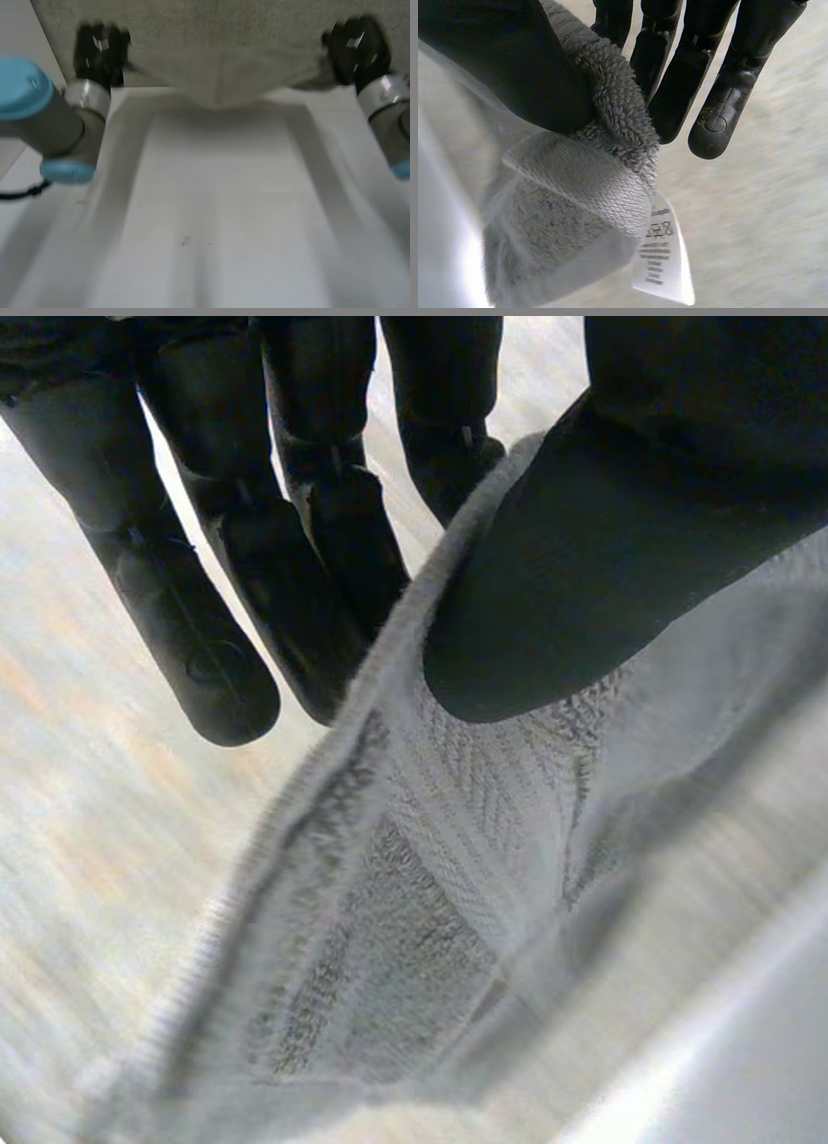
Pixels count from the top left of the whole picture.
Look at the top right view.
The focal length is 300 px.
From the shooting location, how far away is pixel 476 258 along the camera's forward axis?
54.0cm

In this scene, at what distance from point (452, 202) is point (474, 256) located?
0.364ft

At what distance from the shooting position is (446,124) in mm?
584

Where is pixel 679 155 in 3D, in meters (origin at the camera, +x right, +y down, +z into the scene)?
(0.107, 0.002, 0.557)

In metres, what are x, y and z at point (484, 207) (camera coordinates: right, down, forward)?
(-0.264, 0.101, 0.554)

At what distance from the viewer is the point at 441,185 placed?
1.846ft

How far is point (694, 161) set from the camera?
1.822ft

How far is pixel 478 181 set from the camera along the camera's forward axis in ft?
1.85

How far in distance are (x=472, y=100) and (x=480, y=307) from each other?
15.17 inches

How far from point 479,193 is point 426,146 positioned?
0.488ft

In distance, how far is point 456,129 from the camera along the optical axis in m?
0.58

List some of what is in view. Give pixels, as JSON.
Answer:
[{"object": "towel", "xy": [576, 198]}, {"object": "white label", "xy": [664, 263]}]

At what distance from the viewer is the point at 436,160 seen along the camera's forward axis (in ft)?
1.88

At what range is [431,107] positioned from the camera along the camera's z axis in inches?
23.25

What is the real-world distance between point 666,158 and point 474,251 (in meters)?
0.40
